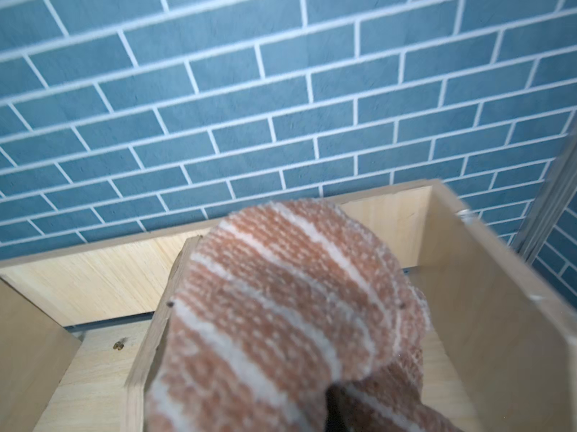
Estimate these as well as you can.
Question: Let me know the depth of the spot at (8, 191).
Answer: ~40.4 cm

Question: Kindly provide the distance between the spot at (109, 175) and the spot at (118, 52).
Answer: ~17.7 cm

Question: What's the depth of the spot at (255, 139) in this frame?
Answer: ~38.2 cm

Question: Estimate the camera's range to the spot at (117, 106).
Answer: ~34.2 cm

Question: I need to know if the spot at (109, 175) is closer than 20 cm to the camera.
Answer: no

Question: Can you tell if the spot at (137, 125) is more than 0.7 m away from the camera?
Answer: no

